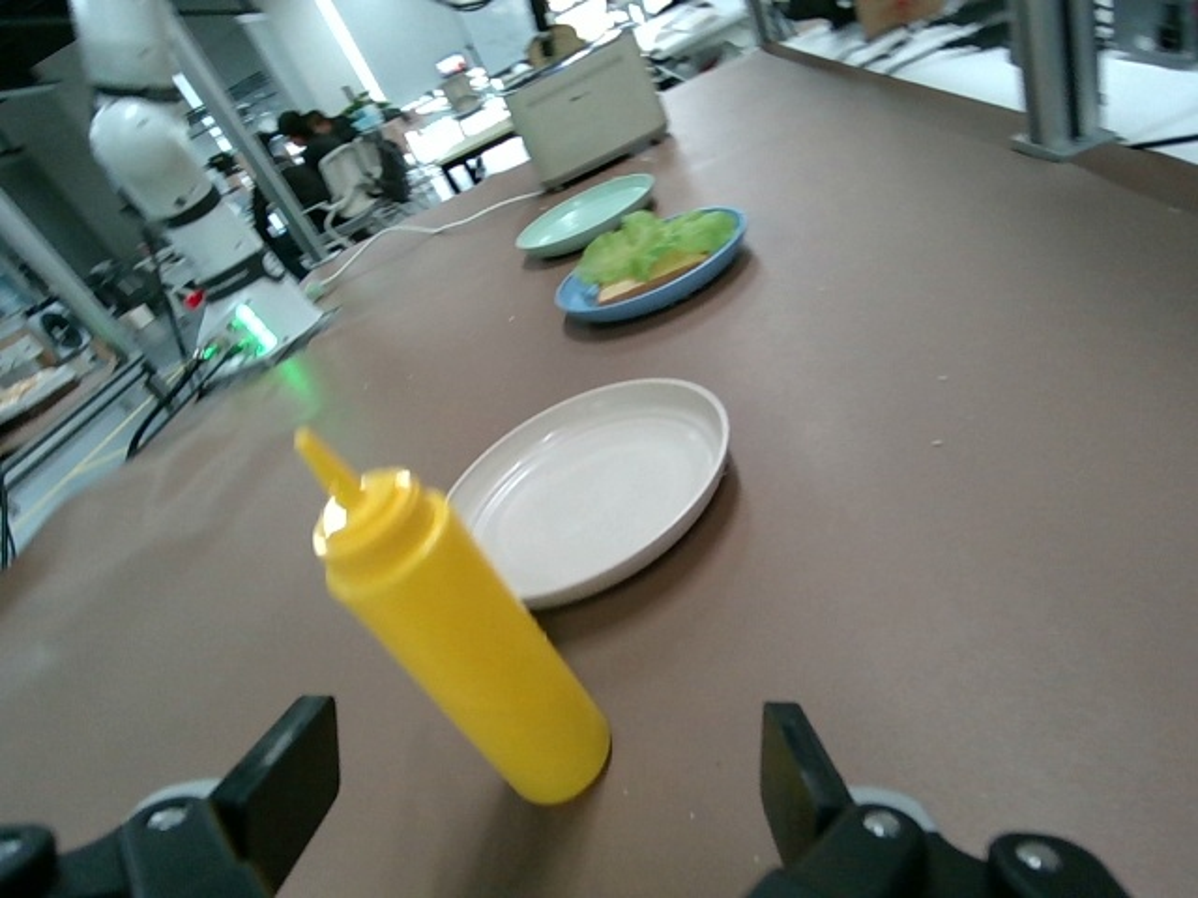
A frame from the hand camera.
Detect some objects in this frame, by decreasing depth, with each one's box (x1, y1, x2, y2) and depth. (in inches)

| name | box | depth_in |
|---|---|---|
| green plate | [517, 174, 653, 258] | 39.3 |
| blue plate | [556, 208, 747, 322] | 28.1 |
| green lettuce | [577, 211, 736, 286] | 27.5 |
| bread slice | [595, 253, 709, 305] | 26.9 |
| white plate | [449, 380, 728, 610] | 17.9 |
| yellow squeeze bottle | [296, 428, 610, 804] | 8.8 |

